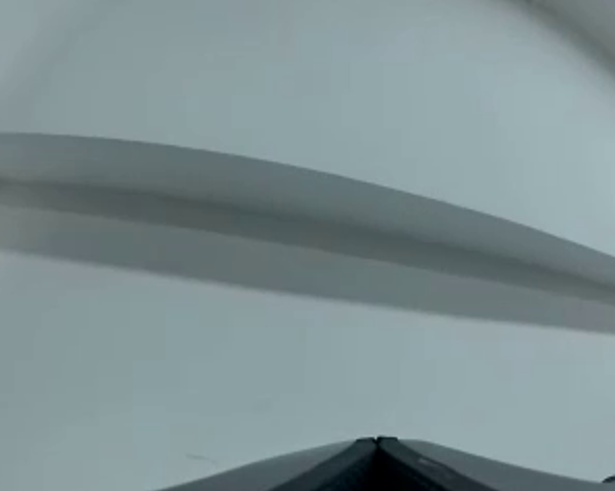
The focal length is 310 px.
Point (x=558, y=452) lies at roughly 46.8cm from the camera.
From the camera's viewpoint, the closer of point (x=274, y=260) and point (x=266, y=436) is point (x=266, y=436).
The distance from the camera to point (x=510, y=181) is 53.0cm.
The distance from the camera to point (x=243, y=81) is 51.8cm.
The camera sees point (x=578, y=235) at a depth of 51.3cm.
Point (x=508, y=228) has a depth from the camera of 51.5cm.
